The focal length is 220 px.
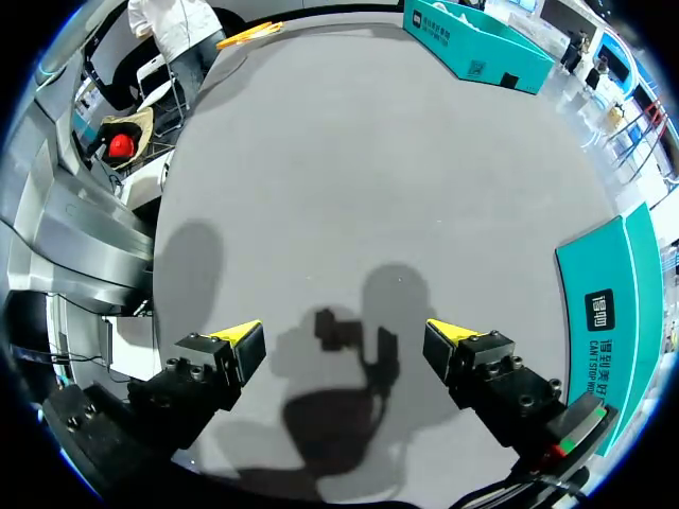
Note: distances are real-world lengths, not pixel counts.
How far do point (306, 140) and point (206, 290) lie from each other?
250mm

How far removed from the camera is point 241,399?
0.202 metres

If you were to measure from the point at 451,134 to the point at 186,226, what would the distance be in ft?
1.416

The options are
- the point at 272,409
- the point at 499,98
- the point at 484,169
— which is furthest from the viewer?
the point at 499,98

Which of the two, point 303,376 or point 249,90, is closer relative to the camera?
point 303,376

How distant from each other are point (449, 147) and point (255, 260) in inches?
12.26

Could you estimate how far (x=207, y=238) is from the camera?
0.876 ft

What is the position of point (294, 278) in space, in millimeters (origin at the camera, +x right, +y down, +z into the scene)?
(-56, 38, 245)

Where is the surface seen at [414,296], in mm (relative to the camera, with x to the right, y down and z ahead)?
(76, 57, 232)

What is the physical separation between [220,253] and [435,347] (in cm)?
26.6

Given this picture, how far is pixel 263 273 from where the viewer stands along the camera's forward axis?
0.249 metres

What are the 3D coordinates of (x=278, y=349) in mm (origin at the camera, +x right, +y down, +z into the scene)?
(-73, 116, 221)

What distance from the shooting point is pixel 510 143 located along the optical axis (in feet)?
0.954

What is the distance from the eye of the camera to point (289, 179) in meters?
0.284

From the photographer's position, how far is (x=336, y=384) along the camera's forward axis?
207 mm

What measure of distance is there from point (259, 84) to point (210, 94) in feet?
0.461

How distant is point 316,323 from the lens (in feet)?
0.751

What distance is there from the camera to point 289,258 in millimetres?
252

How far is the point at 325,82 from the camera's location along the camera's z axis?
35.2 centimetres

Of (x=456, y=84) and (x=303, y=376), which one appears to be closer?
(x=303, y=376)

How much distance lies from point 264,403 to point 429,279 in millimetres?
239

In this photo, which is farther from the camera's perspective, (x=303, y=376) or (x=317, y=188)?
(x=317, y=188)

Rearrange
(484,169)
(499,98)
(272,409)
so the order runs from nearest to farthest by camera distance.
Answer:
(272,409), (484,169), (499,98)
